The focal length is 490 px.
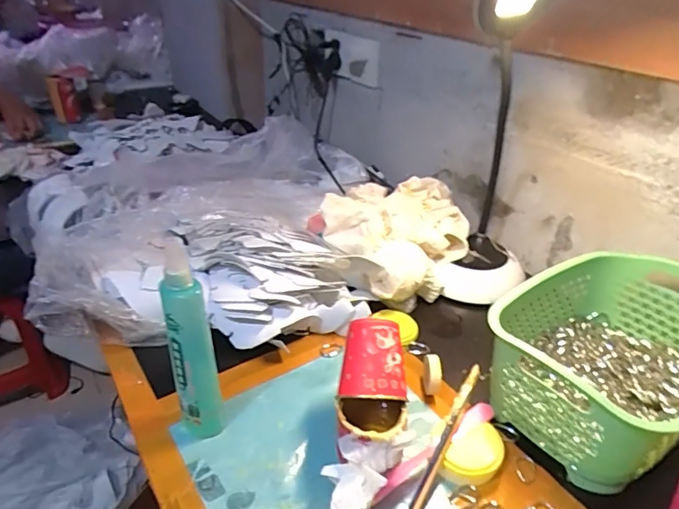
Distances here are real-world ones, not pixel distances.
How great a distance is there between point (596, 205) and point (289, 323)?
1.420 ft

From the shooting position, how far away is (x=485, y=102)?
73.4 centimetres

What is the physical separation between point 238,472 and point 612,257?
1.601 feet

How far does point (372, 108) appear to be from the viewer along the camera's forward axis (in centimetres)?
95.6

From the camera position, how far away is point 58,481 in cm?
104.0

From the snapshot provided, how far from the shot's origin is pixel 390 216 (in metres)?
0.69

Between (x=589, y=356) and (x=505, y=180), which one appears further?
(x=505, y=180)

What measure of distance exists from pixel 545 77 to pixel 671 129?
16.4 centimetres

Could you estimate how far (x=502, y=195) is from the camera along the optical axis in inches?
30.79

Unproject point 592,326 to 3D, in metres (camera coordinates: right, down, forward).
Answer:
(0.324, 0.092, 0.629)

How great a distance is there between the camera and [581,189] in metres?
0.66

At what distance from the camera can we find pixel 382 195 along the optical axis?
0.74 meters

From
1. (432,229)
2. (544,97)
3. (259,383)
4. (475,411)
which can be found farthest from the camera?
(432,229)

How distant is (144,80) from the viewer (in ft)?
4.74

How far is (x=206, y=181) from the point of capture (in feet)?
2.64

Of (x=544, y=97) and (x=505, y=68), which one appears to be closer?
(x=505, y=68)

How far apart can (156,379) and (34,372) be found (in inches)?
35.88

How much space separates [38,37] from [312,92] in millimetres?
755

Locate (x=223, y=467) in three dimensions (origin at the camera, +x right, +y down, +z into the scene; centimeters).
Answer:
(-11.2, 20.6, 47.5)

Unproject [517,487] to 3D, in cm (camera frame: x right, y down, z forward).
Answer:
(17.2, 22.5, 47.5)

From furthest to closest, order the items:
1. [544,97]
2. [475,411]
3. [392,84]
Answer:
[392,84] → [544,97] → [475,411]

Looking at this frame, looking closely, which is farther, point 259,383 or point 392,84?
point 392,84

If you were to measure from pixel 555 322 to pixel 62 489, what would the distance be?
103.9cm
